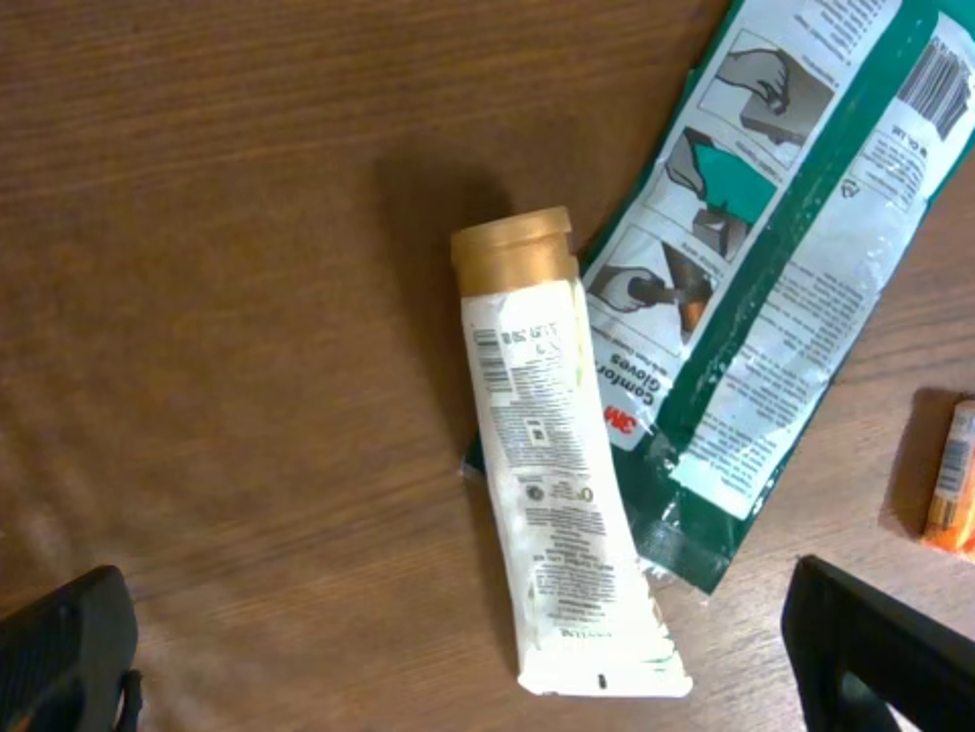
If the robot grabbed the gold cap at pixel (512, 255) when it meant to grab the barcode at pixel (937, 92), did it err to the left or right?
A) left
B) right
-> A)
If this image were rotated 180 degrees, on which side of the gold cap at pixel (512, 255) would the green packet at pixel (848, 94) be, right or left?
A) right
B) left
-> B)
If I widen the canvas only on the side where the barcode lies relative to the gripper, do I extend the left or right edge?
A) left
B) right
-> B)
